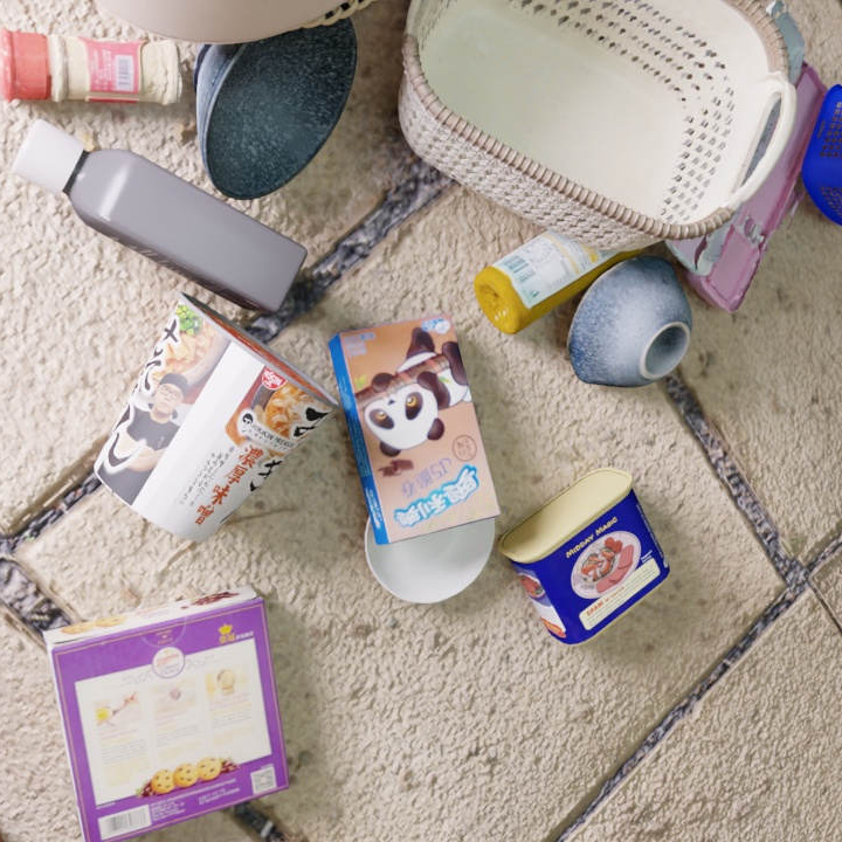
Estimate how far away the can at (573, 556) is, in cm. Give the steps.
Edges: (528, 595), (645, 514)
Actual span ≈ 11.2 cm
Apparent span = sqrt((645 - 528)^2 + (595 - 514)^2) = 142 px
Focal length ≈ 1070 px
Distance = focal length * actual span / apparent span = 1070 * 11.2 / 142 = 84.4 cm
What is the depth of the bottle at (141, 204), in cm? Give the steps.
Edges: (23, 140), (292, 284)
Actual span ≈ 19.0 cm
Apparent span = sqrt((292 - 23)^2 + (284 - 140)^2) = 305 px
Distance = focal length * actual span / apparent span = 1070 * 19.0 / 305 = 66.7 cm
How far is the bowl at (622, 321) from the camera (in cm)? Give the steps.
Edges: (631, 258), (631, 387)
Actual span ≈ 9.8 cm
Apparent span = 387 - 258 = 129 px
Distance = focal length * actual span / apparent span = 1070 * 9.8 / 129 = 81.3 cm
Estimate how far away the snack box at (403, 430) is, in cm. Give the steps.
Edges: (390, 323), (438, 533)
Actual span ≈ 15.2 cm
Apparent span = sqrt((438 - 390)^2 + (533 - 323)^2) = 215 px
Distance = focal length * actual span / apparent span = 1070 * 15.2 / 215 = 75.6 cm
